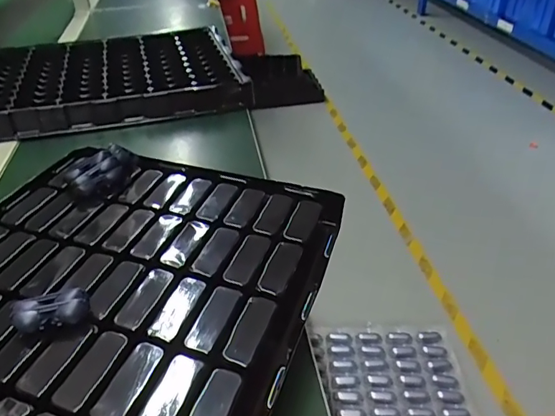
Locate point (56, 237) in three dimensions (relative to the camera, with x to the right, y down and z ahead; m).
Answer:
(-0.214, 0.029, 0.447)

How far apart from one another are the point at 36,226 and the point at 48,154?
28.0 cm

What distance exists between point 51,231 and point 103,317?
0.138 m

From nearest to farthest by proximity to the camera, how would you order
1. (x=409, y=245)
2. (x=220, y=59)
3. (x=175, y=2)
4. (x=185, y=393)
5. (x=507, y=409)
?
(x=185, y=393)
(x=220, y=59)
(x=507, y=409)
(x=409, y=245)
(x=175, y=2)

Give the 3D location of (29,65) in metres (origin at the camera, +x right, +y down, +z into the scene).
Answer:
(-0.456, -0.263, 0.847)

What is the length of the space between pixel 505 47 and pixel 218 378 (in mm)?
2570

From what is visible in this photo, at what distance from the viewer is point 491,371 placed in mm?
1252

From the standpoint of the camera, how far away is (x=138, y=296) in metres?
0.387

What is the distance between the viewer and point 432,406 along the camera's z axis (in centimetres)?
99.4

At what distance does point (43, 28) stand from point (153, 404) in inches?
48.80

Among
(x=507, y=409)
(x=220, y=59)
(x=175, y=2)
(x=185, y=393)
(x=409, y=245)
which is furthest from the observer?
(x=175, y=2)

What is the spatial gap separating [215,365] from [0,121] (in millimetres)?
547

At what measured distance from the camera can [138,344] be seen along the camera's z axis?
34.7 cm

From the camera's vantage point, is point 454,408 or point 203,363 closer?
point 203,363

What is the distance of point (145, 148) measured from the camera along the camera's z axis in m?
0.729

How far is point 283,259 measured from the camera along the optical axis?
1.390 ft

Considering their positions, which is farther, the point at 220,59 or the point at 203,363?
the point at 220,59

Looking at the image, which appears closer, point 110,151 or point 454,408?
point 110,151

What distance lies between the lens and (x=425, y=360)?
1082mm

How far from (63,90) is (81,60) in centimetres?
16.4

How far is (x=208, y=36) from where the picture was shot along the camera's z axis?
961 mm

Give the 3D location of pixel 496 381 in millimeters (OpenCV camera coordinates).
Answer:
(542, 431, 1221)

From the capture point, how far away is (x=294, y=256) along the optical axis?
1.401 feet
